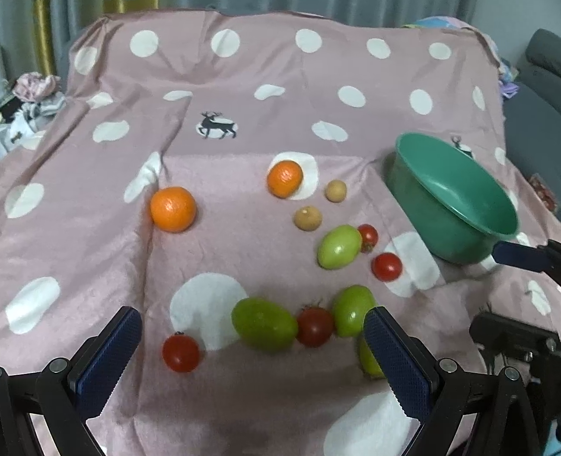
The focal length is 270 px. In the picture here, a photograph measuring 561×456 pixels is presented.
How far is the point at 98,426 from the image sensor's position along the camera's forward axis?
10.7 cm

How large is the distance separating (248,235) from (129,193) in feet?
0.489

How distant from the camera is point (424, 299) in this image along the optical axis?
21.0cm

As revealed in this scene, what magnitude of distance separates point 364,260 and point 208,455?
0.739ft

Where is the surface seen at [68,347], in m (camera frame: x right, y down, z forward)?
(-0.159, 0.092, 0.139)

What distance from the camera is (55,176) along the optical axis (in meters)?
0.274

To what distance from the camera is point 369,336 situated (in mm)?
104

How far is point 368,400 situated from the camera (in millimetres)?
142

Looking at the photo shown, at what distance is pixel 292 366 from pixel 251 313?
5.6 centimetres

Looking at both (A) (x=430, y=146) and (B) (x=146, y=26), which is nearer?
(A) (x=430, y=146)

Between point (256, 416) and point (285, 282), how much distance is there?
0.393 ft

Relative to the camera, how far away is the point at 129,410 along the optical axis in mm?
125

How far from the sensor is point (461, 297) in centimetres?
19.7

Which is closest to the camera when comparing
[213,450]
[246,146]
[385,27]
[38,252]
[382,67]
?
[213,450]

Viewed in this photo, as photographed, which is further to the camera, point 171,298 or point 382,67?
point 382,67

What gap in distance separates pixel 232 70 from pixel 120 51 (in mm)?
274

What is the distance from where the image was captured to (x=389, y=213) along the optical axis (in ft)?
0.946

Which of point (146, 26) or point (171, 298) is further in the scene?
point (146, 26)

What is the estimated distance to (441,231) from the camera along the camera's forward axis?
247 millimetres

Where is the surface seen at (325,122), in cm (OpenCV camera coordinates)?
(8.8, -19.8, 47.3)

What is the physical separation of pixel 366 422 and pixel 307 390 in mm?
53

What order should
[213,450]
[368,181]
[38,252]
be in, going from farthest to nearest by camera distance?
[368,181]
[38,252]
[213,450]

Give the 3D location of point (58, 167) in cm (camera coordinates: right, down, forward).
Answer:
(-32.7, -9.4, 28.6)
